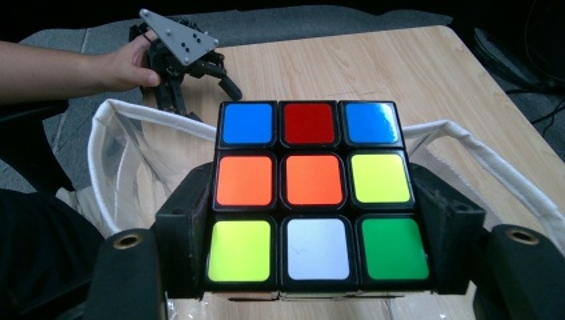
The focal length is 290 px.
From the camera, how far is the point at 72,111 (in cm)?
124.2

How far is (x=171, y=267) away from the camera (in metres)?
0.070

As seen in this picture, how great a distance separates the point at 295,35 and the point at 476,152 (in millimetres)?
1483

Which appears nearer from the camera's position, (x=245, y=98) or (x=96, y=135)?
(x=96, y=135)

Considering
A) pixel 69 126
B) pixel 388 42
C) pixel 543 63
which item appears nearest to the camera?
pixel 388 42

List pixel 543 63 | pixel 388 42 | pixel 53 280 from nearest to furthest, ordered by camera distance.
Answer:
pixel 53 280 → pixel 388 42 → pixel 543 63

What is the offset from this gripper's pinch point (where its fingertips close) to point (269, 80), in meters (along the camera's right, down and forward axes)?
(-0.029, -0.142, 0.379)

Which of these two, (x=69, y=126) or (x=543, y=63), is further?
(x=543, y=63)

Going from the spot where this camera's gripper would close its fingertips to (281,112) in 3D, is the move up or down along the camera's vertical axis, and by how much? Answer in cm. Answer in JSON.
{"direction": "up", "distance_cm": 2.2}

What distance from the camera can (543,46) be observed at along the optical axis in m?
1.338

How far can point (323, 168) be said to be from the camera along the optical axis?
0.085 metres

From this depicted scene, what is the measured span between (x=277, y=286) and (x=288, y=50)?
20.46 inches

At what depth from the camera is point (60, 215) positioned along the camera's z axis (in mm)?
394

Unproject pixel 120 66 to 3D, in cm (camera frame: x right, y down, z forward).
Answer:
(-20.8, -12.2, 37.1)

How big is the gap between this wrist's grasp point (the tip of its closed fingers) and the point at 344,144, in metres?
0.028

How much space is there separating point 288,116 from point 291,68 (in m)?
0.439

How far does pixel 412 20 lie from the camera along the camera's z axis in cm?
158.2

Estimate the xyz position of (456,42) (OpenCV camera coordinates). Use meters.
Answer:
(0.342, -0.232, 0.563)

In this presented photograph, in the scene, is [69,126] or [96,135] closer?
[96,135]

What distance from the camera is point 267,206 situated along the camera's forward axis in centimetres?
8.0

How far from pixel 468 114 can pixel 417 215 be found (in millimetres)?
474

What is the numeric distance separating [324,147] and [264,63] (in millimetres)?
458

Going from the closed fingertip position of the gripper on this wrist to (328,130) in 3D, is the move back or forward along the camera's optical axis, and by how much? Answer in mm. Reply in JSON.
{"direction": "back", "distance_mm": 21}

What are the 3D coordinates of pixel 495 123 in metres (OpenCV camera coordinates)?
(0.336, -0.059, 0.453)

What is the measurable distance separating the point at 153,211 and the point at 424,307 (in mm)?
333

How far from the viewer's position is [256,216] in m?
0.079

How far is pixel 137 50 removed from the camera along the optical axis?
369 mm
